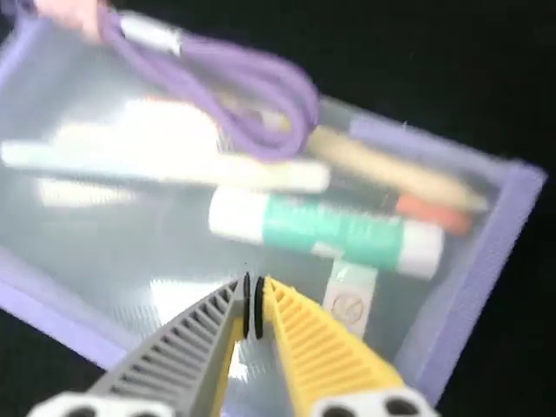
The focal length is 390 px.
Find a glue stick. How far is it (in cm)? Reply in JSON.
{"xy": [326, 228], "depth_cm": 16.5}
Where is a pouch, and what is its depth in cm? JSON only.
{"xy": [486, 261], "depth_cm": 14.8}
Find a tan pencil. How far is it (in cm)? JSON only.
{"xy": [391, 169], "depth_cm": 16.6}
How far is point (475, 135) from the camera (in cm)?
16.1
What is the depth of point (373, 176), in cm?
16.7
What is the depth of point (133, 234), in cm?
18.2
